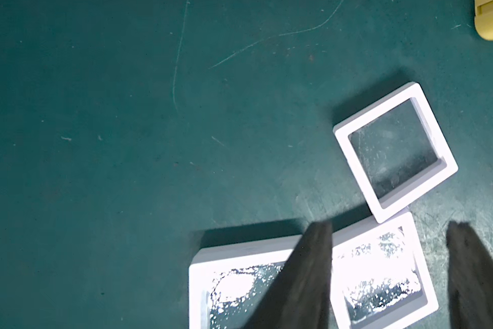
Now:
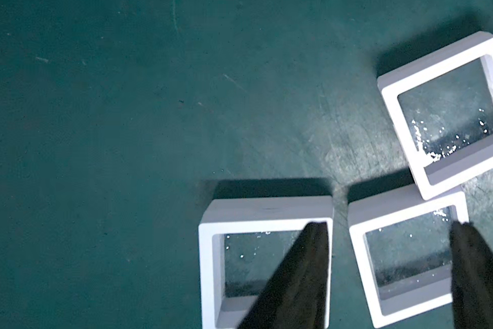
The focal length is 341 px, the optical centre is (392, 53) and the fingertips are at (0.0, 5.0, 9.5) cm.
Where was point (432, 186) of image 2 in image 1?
[384, 209]
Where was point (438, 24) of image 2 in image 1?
[376, 81]
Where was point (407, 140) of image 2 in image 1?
[360, 173]
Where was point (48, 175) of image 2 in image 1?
[58, 241]
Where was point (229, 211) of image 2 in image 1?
[216, 253]
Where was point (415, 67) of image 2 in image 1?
[360, 113]
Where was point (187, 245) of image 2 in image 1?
[177, 295]
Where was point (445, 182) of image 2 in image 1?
[394, 204]
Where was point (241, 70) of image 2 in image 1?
[225, 132]
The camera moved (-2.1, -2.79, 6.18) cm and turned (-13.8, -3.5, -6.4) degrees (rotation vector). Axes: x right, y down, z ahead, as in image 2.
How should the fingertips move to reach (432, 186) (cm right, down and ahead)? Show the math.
In image 1: (384, 209)
Lens distortion: small
Corrected for the turn = (384, 209) rotated by (13.8, 3.5, 6.4) degrees = (393, 117)
Parallax in y = 117 − 186 = -69 px
Pixels from centre = 117 − 53 = 64 px
Depth = (focal length × move down − pixels from centre × move ahead) ÷ parallax = (341 × (-2.79) − 64 × 6.18) ÷ (-69) = (-951.39 − 395.52) ÷ (-69) = -1346.91 ÷ (-69) = 19.5 cm
Right of the camera ≈ 2.3 cm
Down from the camera ≈ 7.1 cm
Offset = (right, down, depth) − fingertips = (2.3, 7.1, 19.5) − (0.0, 5.0, 9.5) = (2.3, 2.1, 10.0) cm
Would the fingertips close on that exact spot? no
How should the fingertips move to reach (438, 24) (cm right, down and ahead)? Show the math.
In image 1: (376, 81)
Lens distortion: small
Corrected for the turn = (376, 81) rotated by (13.8, 3.5, 6.4) degrees = (398, -2)
Parallax in x = 398 − 438 = -40 px
Pixels from centre = 398 − 392 = 6 px
Depth = (focal length × move right − pixels from centre × move ahead) ÷ parallax = (341 × (-2.1) − 6 × 6.18) ÷ (-40) = (-716.1 − 37.08) ÷ (-40) = -753.18 ÷ (-40) = 18.8 cm
Right of the camera = (x − centre x) × depth ÷ focal length = (438 − 392) × 18.8 ÷ 341 = 2.5 cm
Down from the camera = (y − centre y) × depth ÷ focal length = (24 − 53) × 18.8 ÷ 341 = -1.6 cm
Offset = (right, down, depth) − fingertips = (2.5, -1.6, 18.8) − (0.0, 5.0, 9.5) = (2.5, -6.6, 9.3) cm
Would the fingertips close on that exact spot? no
